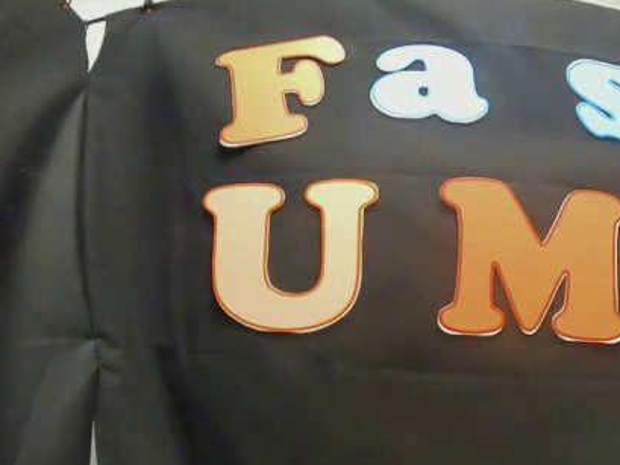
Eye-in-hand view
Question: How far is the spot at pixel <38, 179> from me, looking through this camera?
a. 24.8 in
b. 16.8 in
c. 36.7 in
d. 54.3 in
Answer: c. 36.7 in

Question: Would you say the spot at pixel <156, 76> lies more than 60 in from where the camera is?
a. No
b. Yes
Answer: a. No

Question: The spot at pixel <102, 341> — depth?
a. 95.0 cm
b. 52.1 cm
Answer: a. 95.0 cm

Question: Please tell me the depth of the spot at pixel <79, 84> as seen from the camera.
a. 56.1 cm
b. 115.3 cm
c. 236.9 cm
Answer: b. 115.3 cm

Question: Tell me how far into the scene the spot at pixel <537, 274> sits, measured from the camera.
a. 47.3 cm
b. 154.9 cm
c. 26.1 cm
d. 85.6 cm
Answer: d. 85.6 cm

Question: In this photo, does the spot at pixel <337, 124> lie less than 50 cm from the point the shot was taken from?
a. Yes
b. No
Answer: b. No

